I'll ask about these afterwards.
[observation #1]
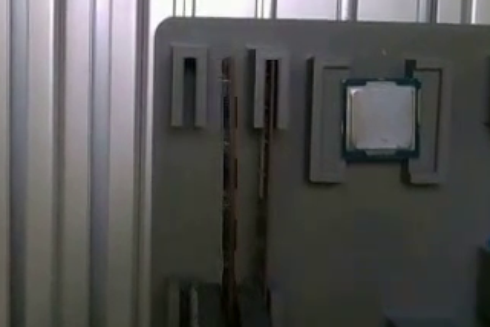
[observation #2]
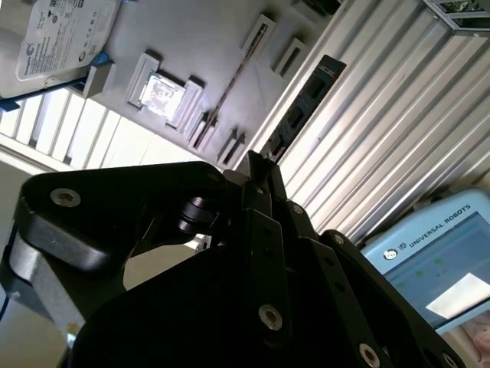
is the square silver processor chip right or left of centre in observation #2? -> left
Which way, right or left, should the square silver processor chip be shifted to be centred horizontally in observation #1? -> left
